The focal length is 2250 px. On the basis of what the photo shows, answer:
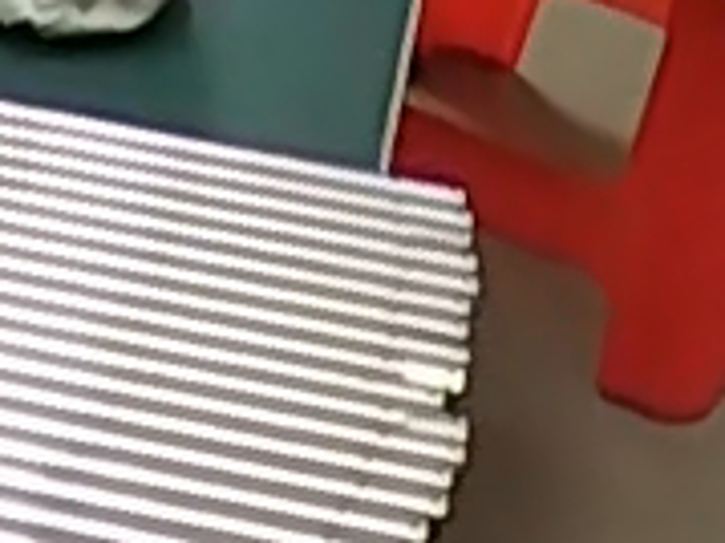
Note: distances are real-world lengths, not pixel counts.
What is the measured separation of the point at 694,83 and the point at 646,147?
5.5cm

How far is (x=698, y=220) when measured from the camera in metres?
1.59

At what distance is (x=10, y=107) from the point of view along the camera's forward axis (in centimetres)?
48.0

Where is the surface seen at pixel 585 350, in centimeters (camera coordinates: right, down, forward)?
(15.2, 5.4, 157.0)

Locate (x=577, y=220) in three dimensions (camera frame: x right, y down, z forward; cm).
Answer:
(14.1, -3.4, 150.5)

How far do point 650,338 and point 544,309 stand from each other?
0.405 ft

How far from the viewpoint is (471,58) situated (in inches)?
74.55

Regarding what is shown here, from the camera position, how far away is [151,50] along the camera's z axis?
538 millimetres

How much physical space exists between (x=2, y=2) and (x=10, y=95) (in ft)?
0.14

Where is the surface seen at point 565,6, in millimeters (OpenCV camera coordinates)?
(171, -226, 1935)

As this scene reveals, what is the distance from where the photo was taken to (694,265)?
5.271 feet

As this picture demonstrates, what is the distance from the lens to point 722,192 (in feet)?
5.21

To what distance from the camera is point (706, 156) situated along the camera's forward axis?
157.3 centimetres

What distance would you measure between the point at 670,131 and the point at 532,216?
0.14 metres

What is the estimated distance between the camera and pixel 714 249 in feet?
5.28

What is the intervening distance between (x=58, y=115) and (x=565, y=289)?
42.15 inches

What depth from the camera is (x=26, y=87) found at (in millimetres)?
490
